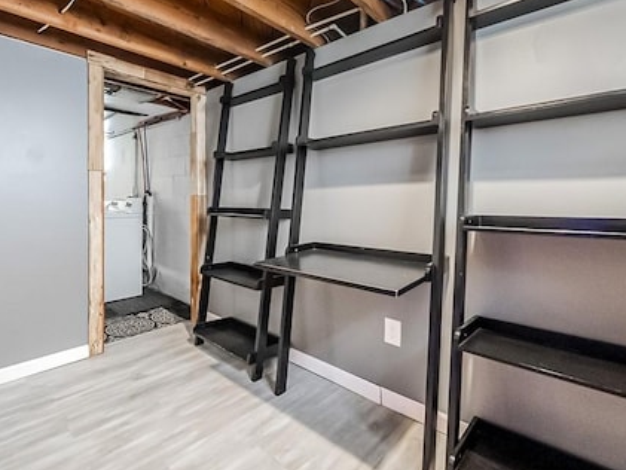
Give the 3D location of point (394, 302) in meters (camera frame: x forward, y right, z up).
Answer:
(2.09, 0.42, -0.36)

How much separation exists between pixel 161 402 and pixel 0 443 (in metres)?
0.76

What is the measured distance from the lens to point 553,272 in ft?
5.34

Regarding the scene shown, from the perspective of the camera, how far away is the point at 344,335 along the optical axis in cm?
230

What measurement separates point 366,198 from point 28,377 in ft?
8.06

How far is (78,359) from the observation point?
2336mm

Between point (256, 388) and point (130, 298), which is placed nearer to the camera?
point (256, 388)

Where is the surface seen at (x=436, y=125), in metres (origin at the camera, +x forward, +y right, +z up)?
(1.69, 0.55, 0.52)

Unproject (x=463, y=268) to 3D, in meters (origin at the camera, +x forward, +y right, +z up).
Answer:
(1.57, 0.59, -0.12)

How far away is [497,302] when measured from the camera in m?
1.75

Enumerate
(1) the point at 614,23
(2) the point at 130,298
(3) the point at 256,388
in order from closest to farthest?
(1) the point at 614,23 < (3) the point at 256,388 < (2) the point at 130,298

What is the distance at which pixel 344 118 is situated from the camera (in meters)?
2.17

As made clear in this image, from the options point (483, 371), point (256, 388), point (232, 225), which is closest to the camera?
point (483, 371)

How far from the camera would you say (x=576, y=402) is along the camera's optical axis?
5.42ft

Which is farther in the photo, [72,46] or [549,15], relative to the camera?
[72,46]

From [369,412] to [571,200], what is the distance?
1.43m

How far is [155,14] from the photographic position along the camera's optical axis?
175cm

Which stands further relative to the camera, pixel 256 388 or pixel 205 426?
pixel 256 388

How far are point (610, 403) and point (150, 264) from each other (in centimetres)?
409

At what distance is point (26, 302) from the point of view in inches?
80.5

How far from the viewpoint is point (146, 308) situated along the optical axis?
3.48m

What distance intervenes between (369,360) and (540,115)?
1.52 meters

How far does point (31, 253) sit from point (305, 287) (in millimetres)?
1863
